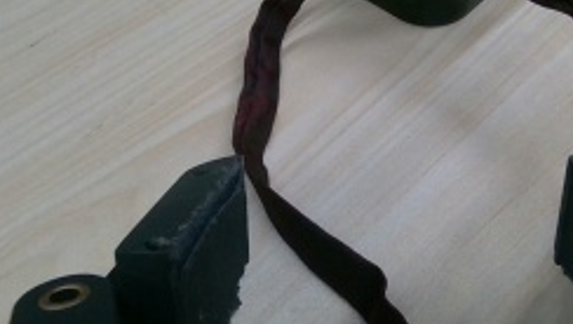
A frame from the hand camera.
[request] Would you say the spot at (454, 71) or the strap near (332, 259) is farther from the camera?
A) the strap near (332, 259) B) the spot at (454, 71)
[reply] B
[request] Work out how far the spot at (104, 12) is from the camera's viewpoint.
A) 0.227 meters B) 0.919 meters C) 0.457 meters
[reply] A
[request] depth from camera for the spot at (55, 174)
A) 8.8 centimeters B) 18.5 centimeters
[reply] B
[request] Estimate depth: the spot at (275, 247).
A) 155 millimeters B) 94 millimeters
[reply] A
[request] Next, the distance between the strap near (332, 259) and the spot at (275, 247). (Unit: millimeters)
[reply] 18 millimeters
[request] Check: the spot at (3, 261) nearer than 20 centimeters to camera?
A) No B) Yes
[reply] B
